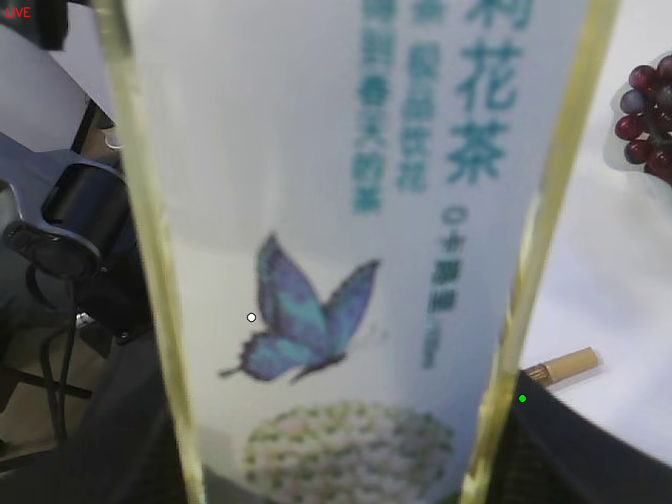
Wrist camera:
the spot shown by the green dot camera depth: 9 centimetres
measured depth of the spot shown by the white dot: 6 centimetres
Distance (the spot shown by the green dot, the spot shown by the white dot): 5 centimetres
